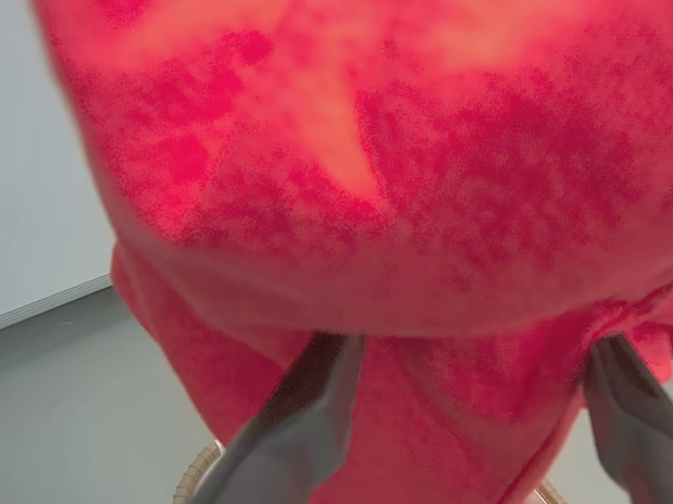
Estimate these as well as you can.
From this vantage point, how far off is the spot at (4,203)? 535 mm.
From this vantage point, how far off is the spot at (123,351)? 654 mm.
From this vantage point, how far off is the spot at (13,278)? 584 mm.
